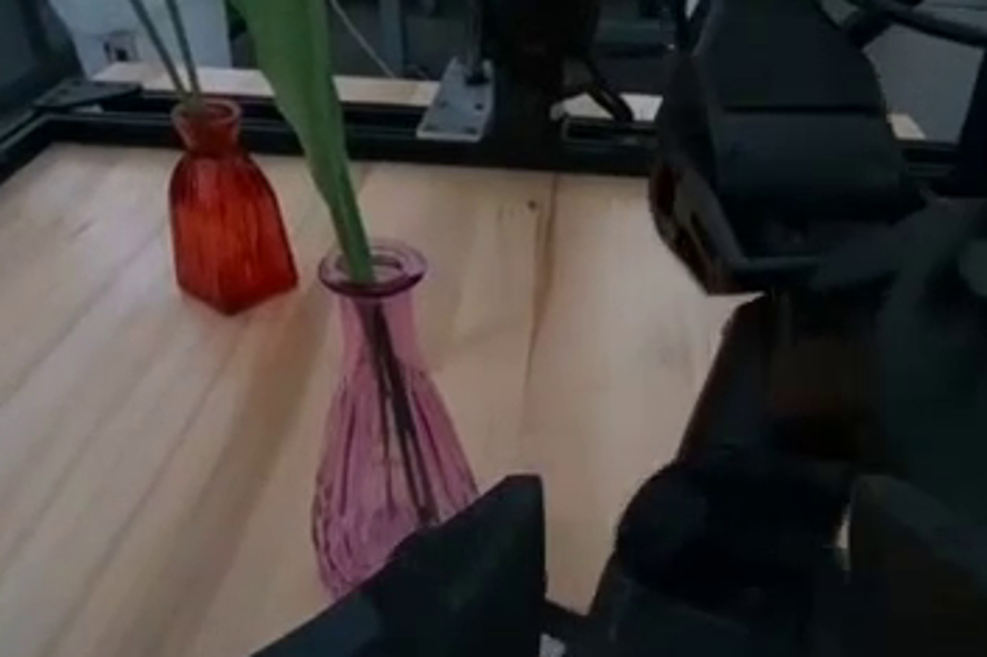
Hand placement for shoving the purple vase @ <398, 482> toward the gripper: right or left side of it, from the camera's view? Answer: left
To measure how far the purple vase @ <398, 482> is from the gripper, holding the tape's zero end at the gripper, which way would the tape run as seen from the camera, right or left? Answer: left
